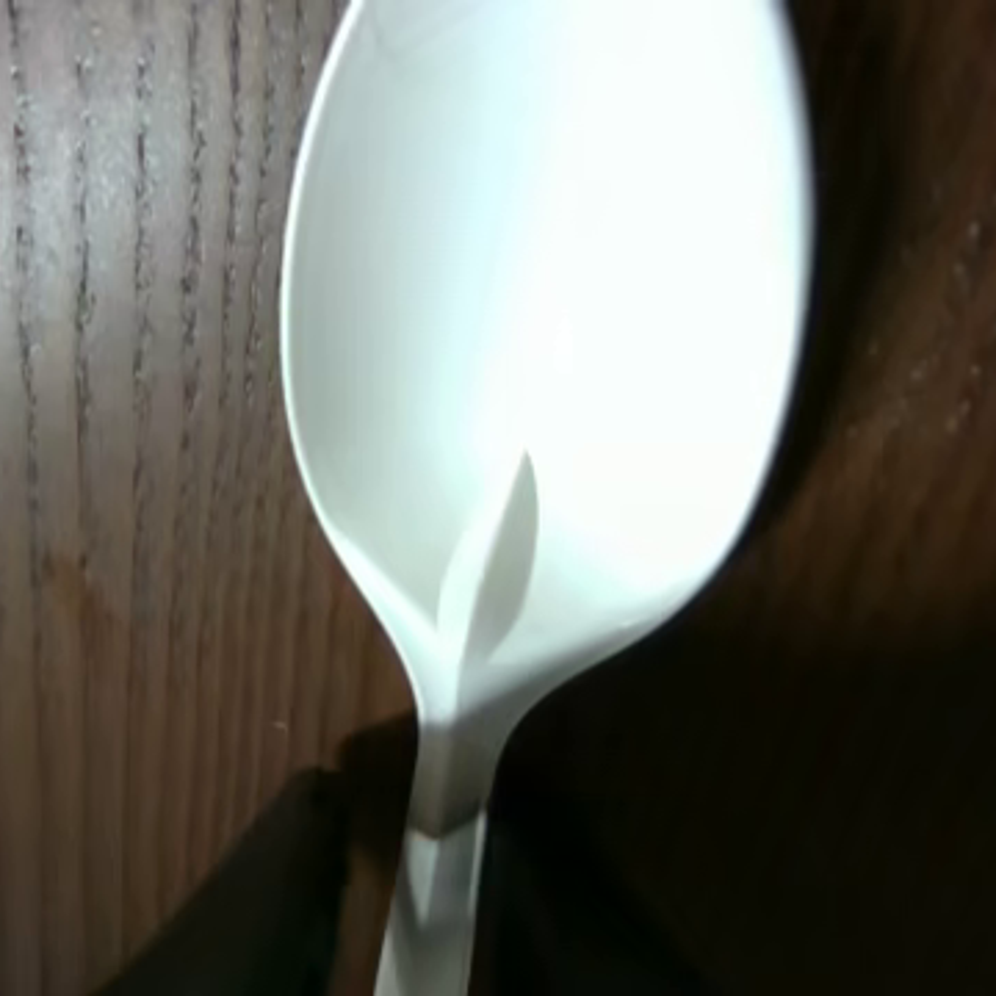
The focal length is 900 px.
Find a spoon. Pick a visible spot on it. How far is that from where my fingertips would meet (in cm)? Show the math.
Where the fingertips would meet: pixel (394, 817), depth ≈ 9.5 cm
Spoon: pixel (551, 219), depth ≈ 6.7 cm
Ahead = object depth - fingertip depth = 6.7 - 9.5 = -2.8 cm
Right of the fingertips ≈ 1.2 cm
Down from the fingertips ≈ -5.4 cm
Distance = √(ahead² + right² + down²) = √((-2.8)² + 1.2² + (-5.4)²) = 6.2 cm
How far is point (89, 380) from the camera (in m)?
0.086
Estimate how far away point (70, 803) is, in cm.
11.0
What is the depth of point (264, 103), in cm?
7.3
